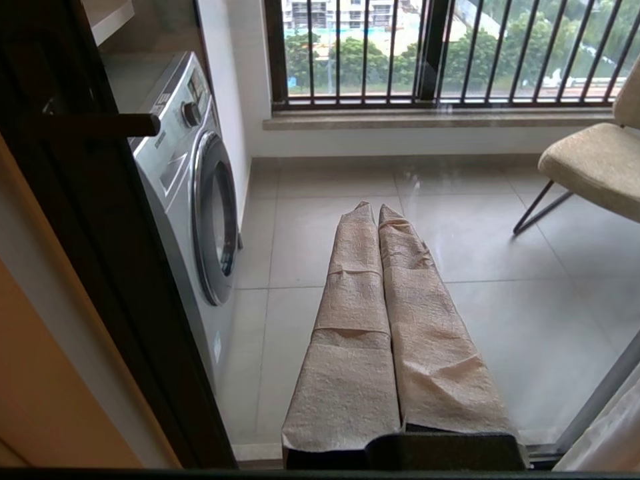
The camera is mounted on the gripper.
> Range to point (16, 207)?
Around 49.6 cm
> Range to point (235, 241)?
Around 142.4 cm
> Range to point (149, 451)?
Around 83.4 cm
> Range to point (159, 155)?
Around 89.2 cm
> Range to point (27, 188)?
Around 50.6 cm
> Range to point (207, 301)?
Around 115.2 cm
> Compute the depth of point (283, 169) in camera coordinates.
Around 222.5 cm
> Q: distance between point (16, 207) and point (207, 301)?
Around 68.8 cm
